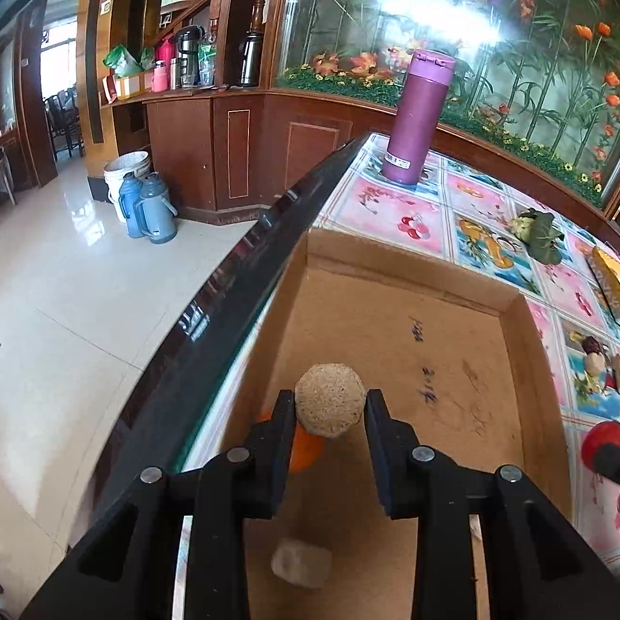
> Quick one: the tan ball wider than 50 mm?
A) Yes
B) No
B
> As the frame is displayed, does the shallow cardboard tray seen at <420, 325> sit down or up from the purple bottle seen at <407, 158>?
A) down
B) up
A
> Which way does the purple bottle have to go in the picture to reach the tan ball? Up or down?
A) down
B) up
A
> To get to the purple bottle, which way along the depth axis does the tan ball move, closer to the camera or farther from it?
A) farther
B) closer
A
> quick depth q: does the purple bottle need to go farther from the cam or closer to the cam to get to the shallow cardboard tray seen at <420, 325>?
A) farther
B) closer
B
